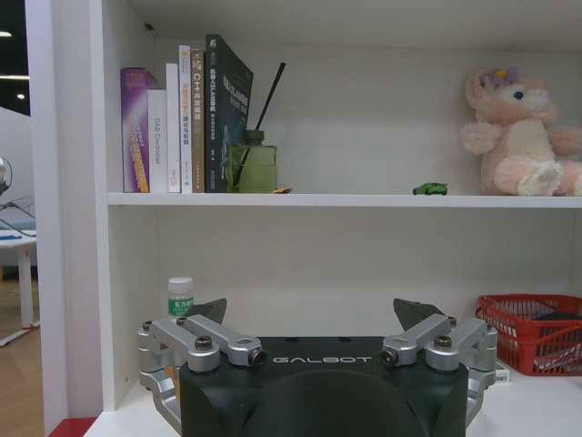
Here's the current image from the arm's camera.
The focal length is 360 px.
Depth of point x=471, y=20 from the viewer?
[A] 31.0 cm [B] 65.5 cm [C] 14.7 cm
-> [B] 65.5 cm
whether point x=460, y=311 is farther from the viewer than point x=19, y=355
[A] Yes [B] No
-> [B] No
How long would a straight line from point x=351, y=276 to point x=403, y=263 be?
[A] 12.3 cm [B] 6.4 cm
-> [A] 12.3 cm
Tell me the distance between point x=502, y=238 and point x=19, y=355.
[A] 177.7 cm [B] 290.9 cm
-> [B] 290.9 cm
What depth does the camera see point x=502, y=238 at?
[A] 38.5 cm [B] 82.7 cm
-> [B] 82.7 cm
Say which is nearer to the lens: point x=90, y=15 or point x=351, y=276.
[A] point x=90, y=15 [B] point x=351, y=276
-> [A] point x=90, y=15
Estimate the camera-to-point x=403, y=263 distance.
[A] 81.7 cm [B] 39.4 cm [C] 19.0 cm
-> [A] 81.7 cm
